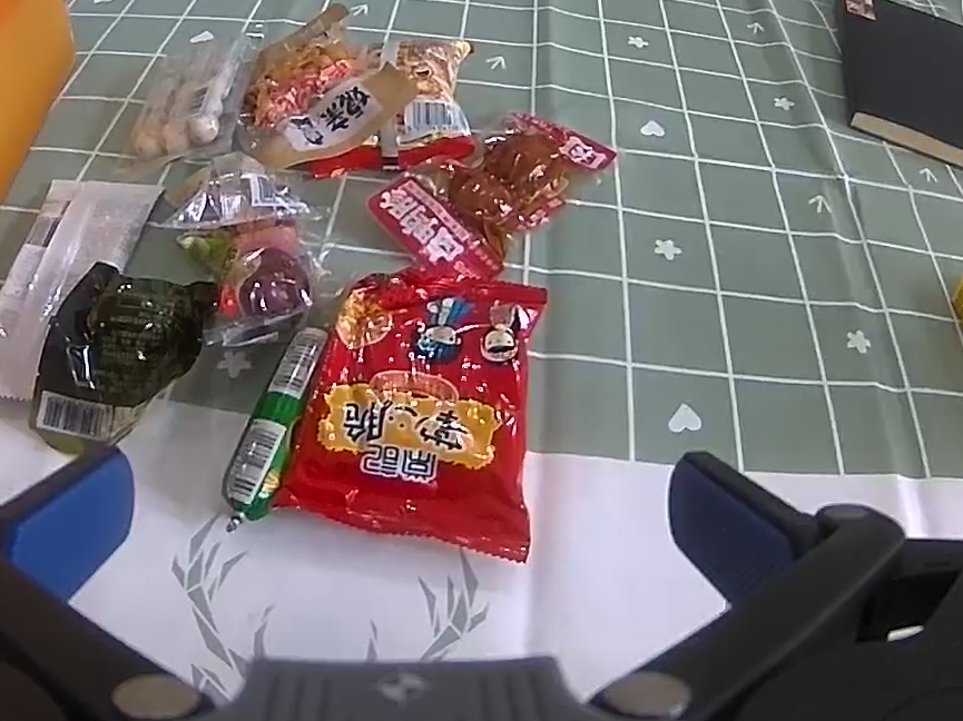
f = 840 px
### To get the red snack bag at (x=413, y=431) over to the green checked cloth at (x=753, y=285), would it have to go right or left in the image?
right

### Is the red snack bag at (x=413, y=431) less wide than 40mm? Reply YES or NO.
NO

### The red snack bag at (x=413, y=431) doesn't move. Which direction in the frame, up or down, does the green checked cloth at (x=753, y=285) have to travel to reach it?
down

